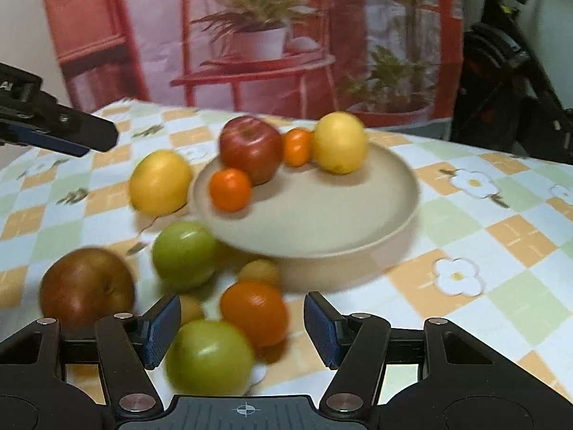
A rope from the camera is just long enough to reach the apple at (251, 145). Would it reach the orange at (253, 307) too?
yes
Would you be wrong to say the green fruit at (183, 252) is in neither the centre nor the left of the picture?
yes
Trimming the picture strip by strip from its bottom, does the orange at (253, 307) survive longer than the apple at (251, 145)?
no
